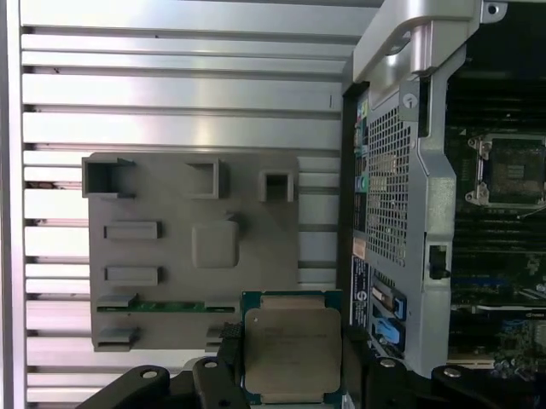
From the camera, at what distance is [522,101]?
1.117ft

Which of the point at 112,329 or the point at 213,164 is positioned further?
the point at 112,329

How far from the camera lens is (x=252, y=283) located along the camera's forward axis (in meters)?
0.356

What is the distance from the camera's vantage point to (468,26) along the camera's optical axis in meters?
0.190

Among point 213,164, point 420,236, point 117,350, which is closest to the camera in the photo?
point 420,236

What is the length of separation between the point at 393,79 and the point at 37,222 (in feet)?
1.218

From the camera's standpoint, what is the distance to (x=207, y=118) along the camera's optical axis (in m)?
0.351

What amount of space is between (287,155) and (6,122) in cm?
29.3

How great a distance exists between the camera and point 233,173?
34.9 centimetres

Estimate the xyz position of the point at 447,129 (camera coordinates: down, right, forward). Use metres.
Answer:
(-0.080, 0.177, 0.340)

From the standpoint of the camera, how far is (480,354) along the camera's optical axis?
349mm

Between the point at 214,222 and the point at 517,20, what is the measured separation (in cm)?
24.2

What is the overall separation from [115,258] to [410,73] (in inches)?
12.39

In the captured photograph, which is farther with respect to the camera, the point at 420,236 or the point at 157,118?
the point at 157,118

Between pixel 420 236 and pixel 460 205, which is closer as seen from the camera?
pixel 420 236

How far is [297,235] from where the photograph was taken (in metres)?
0.356

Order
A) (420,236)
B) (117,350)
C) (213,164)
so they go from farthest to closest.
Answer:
(117,350) > (213,164) > (420,236)

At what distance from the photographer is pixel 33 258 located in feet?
1.162

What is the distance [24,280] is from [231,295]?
0.725 feet

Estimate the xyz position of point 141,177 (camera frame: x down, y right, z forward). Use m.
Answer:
(-0.032, -0.135, 0.345)

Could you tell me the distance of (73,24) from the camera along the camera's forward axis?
0.341 m

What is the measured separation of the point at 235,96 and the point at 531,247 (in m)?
0.346

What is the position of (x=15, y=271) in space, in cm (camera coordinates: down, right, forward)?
(6.6, -27.1, 35.2)
